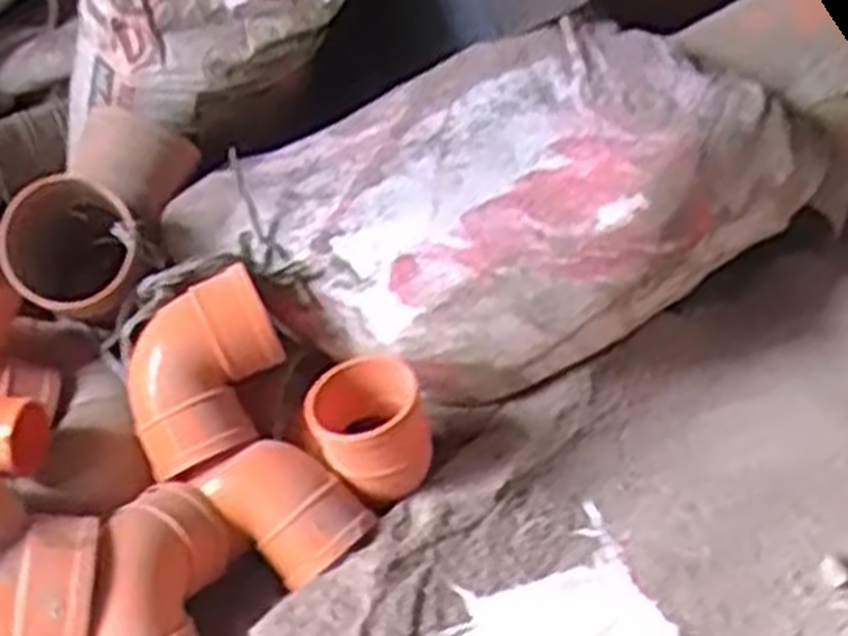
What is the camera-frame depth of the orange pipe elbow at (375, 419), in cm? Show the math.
Edge pixels: (375, 353), (374, 503)
Actual size parallel to the image plane: about 12.1 cm
Apparent size = sqrt((375 - 374)^2 + (503 - 353)^2) = 150 px
Focal length: about 1120 px
Depth = focal length * actual size / apparent size = 1120 * 12.1 / 150 = 90.3 cm
